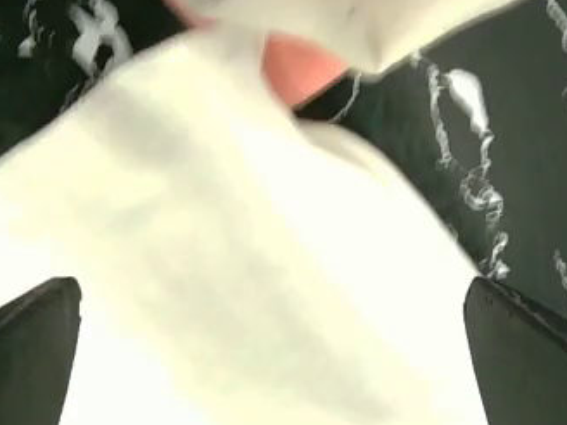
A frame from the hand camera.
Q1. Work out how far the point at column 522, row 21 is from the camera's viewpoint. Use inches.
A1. 9.3

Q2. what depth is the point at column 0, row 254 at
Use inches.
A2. 9.0

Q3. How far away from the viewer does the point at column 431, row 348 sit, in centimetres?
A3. 27.2

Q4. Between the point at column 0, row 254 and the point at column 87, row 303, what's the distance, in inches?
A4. 1.3

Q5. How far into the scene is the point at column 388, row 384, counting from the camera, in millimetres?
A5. 274

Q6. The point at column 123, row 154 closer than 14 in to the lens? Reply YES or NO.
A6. YES.

